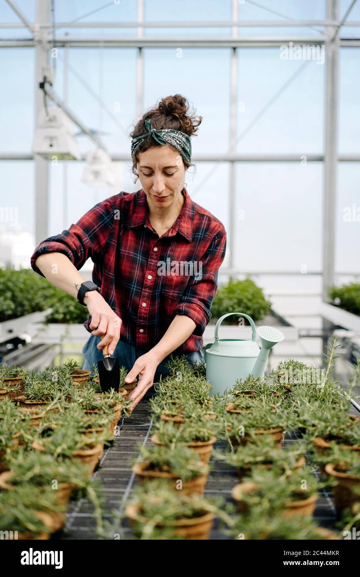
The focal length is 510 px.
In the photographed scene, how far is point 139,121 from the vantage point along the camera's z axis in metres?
1.72

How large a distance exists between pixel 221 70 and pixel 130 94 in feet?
3.87

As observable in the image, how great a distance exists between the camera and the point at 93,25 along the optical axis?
5758mm

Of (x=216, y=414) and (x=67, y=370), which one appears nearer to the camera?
(x=216, y=414)

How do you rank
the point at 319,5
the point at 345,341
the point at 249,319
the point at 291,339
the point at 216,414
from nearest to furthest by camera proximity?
the point at 216,414
the point at 249,319
the point at 291,339
the point at 345,341
the point at 319,5

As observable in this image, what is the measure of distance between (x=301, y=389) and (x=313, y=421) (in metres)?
0.29

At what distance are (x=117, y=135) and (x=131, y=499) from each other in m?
6.16

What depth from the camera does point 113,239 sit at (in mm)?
1903

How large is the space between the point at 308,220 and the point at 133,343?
16.5ft

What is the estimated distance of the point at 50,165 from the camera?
648 centimetres

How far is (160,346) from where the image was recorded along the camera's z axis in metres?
1.62

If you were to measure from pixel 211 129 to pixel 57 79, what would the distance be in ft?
6.51

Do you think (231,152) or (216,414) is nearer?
(216,414)

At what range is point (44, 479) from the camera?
0.82 m

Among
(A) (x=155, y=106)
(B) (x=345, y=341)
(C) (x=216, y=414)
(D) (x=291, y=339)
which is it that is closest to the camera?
(C) (x=216, y=414)

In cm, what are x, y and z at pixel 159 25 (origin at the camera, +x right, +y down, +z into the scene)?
(-24, -305, 591)

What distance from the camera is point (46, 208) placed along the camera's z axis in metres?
6.42

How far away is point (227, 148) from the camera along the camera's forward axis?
21.1ft

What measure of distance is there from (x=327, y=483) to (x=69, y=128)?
3.87 metres

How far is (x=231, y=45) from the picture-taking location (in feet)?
20.7

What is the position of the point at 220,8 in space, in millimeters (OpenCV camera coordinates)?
(509, -3505, 6375)

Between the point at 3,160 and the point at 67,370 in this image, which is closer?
the point at 67,370

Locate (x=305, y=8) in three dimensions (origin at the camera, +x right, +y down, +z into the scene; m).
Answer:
(1.55, -3.44, 6.27)
